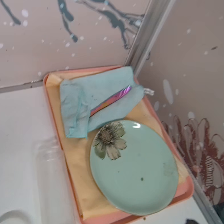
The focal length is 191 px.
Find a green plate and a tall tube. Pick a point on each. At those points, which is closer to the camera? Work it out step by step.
Green plate: pixel (134, 170), depth ≈ 41.4 cm
Tall tube: pixel (56, 203), depth ≈ 36.4 cm
Comparison: 36.4 < 41.4
Closer to the camera: tall tube
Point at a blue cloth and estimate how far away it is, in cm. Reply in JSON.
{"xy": [94, 100], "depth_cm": 49.6}
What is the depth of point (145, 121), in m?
0.492
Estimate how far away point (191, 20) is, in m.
0.422
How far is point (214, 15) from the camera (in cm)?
37.5
